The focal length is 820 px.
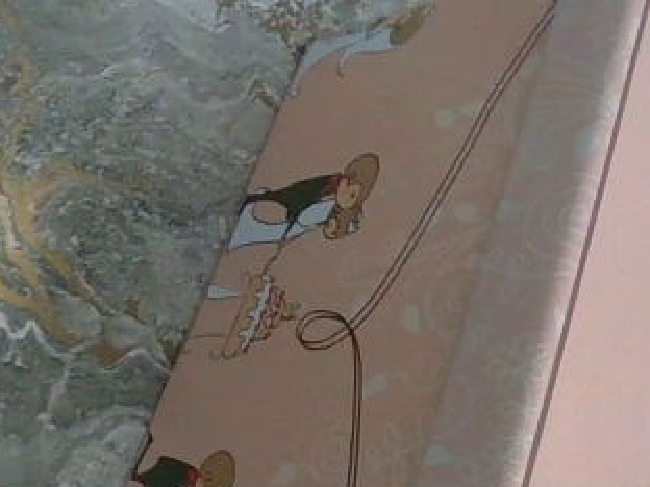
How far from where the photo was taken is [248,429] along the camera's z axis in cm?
13.9

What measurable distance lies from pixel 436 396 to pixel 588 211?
0.03 m

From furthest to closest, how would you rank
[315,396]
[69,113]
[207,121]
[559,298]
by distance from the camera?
[207,121] > [69,113] > [315,396] > [559,298]

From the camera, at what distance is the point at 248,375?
0.482ft

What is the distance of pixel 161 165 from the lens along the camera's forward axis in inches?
6.62

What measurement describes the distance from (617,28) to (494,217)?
0.04 m

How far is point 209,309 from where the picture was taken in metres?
0.17

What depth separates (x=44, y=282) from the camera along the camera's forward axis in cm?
14.7

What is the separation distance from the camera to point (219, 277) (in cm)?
17.0

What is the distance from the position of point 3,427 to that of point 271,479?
1.96 inches

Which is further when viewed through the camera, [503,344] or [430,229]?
[430,229]

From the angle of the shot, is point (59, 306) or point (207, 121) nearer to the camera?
point (59, 306)

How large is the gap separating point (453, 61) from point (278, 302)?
2.15 inches

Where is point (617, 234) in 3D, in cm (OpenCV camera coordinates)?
(4.3, -0.1, 12.3)

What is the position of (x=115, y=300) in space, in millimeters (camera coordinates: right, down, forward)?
(-41, 11, 157)

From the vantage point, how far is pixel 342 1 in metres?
0.21

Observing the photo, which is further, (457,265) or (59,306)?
(59,306)

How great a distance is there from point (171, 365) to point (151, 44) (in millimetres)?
65

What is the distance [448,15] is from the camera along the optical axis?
16.5 cm

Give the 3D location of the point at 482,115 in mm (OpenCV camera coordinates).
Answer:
(26, -21, 141)

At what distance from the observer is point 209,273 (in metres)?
0.17

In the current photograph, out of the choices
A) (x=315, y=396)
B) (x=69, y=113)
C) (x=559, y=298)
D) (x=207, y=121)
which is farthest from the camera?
(x=207, y=121)

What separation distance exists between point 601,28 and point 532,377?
0.06 meters
